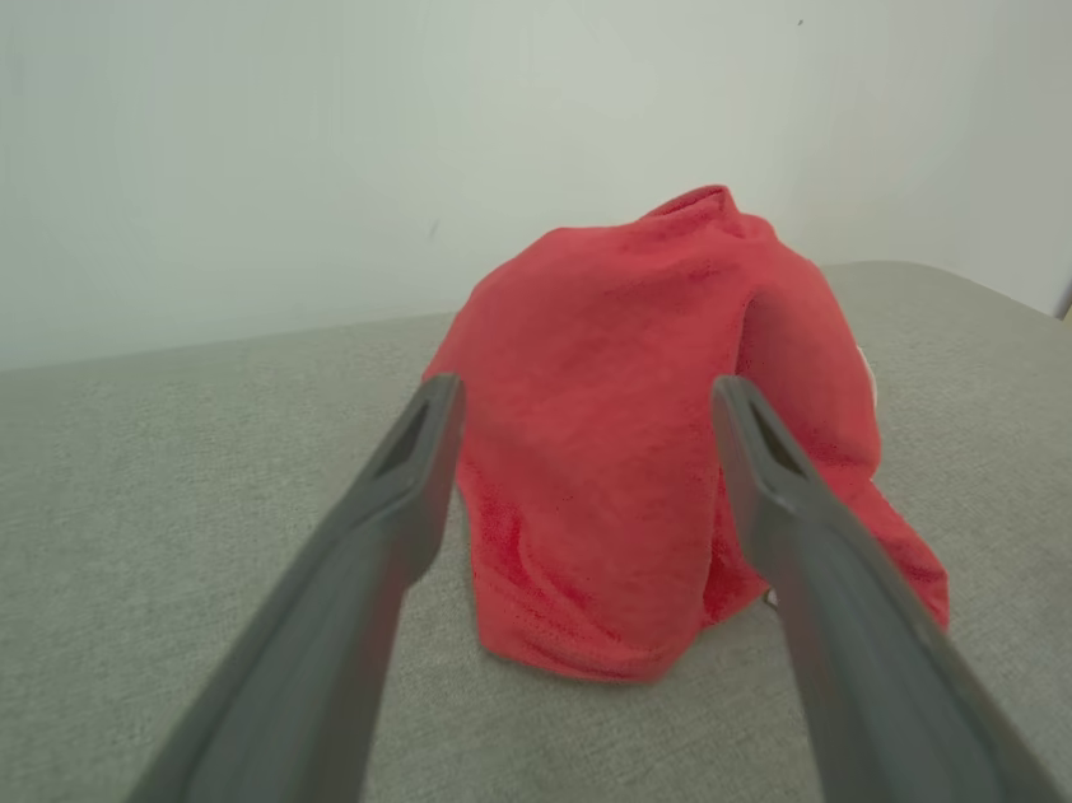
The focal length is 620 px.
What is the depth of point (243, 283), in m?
0.511
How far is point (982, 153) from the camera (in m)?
0.855
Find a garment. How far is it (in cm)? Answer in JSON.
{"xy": [656, 303], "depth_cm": 18.7}
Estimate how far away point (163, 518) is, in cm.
23.0
